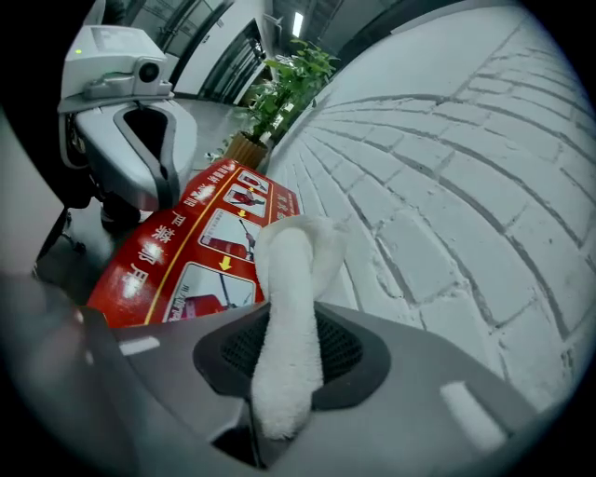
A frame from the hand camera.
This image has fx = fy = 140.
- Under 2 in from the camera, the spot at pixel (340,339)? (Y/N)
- N
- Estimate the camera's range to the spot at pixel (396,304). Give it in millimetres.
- 159 mm
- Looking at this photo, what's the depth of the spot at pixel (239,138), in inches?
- 46.9 in
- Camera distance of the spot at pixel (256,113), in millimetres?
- 1055 mm
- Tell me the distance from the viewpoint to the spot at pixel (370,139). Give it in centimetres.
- 34.3 cm
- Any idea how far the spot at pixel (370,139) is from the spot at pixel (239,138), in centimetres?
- 133.0 cm
